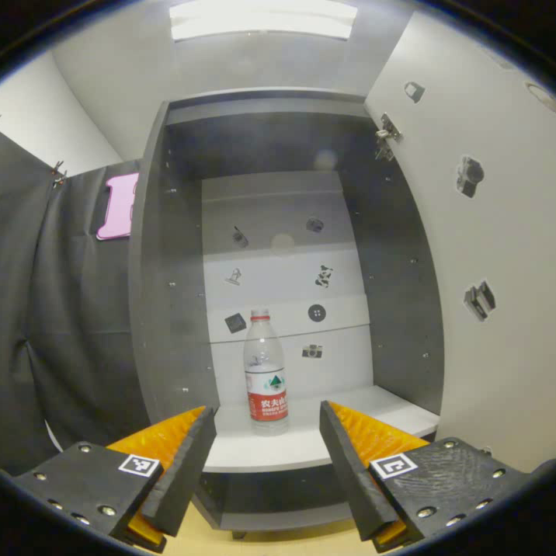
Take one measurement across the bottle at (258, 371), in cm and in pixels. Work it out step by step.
Actual size ≈ 5.9 cm
Edge pixels: (245, 373), (284, 370)
Apparent size = √((284 − 245)² + (373 − 370)²) = 39 px
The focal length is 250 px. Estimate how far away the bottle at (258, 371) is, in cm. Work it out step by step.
Distance from the camera = focal length × actual size ÷ apparent size = 250 × 5.9 ÷ 39 = 37.8 cm
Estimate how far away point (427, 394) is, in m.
0.309
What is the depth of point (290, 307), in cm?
55.8
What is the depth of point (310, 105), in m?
0.351
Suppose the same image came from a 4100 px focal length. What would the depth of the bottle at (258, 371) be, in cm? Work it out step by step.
Distance from the camera = focal length × actual size ÷ apparent size = 4100 × 5.9 ÷ 39 = 620.3 cm
